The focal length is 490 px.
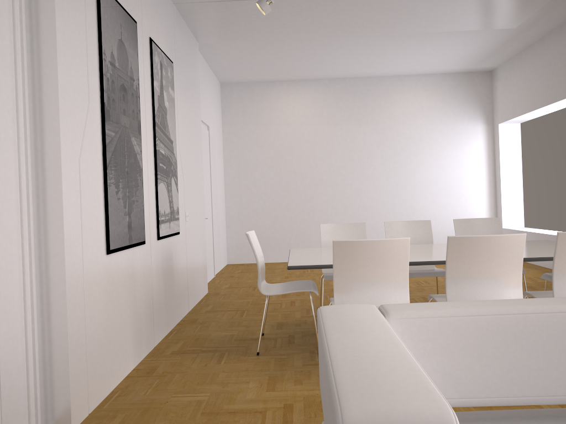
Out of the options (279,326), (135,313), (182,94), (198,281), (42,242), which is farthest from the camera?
(198,281)

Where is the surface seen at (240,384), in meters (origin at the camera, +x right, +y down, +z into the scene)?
(-0.28, 1.19, 3.17)

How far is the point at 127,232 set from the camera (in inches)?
138

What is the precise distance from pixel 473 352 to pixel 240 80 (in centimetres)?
854

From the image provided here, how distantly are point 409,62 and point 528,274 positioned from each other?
13.0ft

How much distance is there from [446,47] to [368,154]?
246cm

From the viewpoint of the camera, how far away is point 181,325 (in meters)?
4.79

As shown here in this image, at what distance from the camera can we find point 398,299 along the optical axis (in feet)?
10.0

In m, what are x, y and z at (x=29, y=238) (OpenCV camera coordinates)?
(-1.30, 0.19, 2.50)

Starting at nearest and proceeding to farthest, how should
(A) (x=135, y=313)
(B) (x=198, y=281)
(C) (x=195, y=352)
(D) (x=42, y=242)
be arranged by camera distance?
(D) (x=42, y=242) → (A) (x=135, y=313) → (C) (x=195, y=352) → (B) (x=198, y=281)

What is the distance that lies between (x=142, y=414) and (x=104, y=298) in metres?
0.75

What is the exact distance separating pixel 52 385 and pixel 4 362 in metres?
0.38

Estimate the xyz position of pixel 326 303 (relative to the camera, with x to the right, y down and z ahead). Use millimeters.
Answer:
(489, 1154, 5528)

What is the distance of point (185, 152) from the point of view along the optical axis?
217 inches

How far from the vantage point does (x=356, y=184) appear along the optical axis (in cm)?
940

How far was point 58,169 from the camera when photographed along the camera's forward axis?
102 inches

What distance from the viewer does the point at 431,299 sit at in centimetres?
345

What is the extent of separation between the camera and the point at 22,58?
2.50m

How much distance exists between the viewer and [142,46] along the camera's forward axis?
4.09m

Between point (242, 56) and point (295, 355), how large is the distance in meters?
5.38

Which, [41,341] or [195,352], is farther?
[195,352]

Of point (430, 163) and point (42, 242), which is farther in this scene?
point (430, 163)

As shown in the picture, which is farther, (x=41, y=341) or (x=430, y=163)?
(x=430, y=163)
